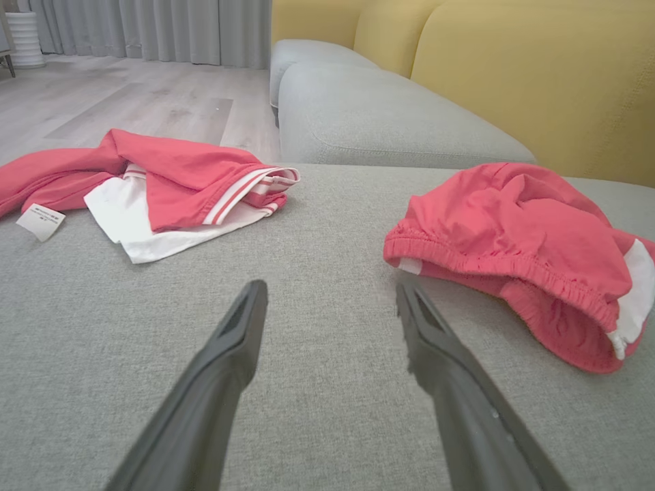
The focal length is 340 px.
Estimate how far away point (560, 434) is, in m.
0.19
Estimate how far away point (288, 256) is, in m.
0.28
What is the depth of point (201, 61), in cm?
329.7
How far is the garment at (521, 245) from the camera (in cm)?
24.7
